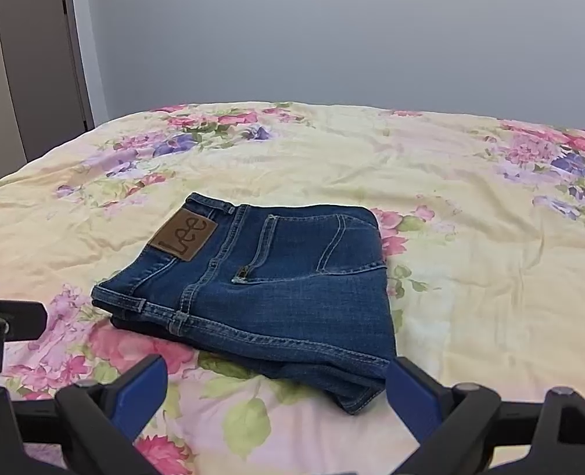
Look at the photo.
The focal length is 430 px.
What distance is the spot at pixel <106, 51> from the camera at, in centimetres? The depth is 263.5 centimetres.
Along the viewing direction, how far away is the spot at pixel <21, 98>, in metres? Roughly 2.179 metres.
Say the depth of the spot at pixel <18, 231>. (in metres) Roughly 0.567 metres.
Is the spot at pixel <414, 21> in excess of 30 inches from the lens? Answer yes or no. Yes
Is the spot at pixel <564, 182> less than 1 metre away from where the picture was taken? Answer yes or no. Yes
